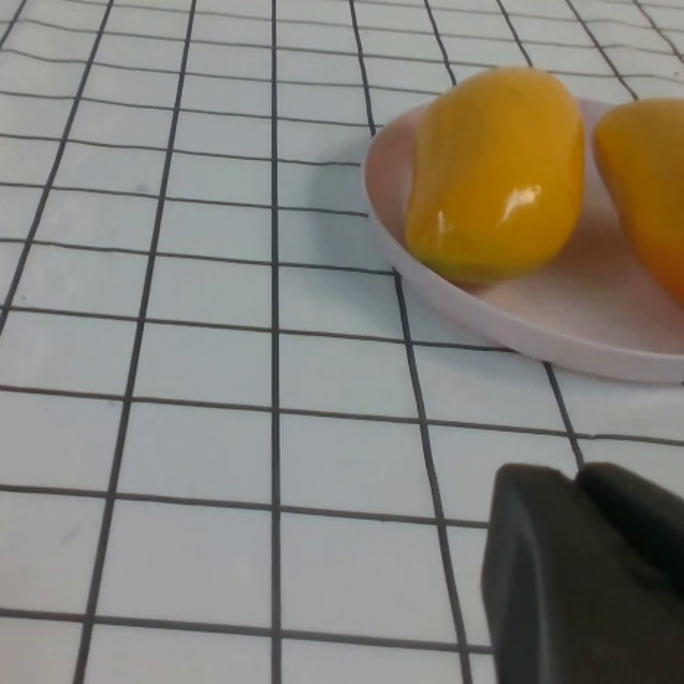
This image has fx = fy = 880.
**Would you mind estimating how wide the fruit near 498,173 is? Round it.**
0.06 m

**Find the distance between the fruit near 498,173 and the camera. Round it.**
0.31 m

